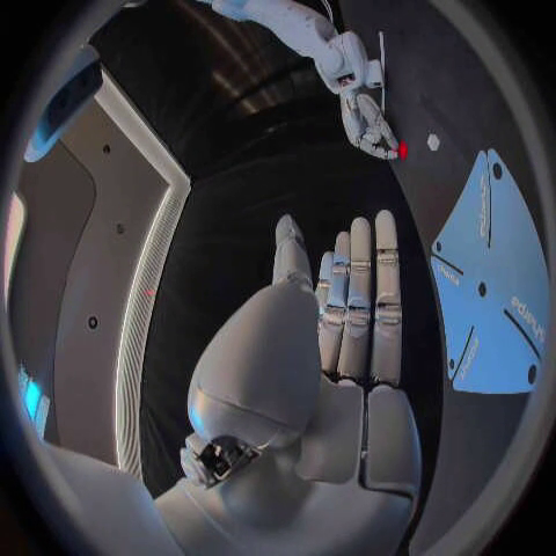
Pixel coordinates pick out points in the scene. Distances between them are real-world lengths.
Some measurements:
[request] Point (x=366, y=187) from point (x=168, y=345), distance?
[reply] 132.6 cm
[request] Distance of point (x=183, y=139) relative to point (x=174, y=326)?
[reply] 129.9 cm
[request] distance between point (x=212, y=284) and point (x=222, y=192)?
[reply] 56.3 cm
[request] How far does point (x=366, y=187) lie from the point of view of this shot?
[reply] 63.8 cm
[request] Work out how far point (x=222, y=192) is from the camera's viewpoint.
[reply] 101.7 cm
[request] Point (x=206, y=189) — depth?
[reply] 112.6 cm
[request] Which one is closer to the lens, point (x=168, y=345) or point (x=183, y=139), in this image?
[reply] point (x=168, y=345)
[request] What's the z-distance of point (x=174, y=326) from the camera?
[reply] 82.9 cm
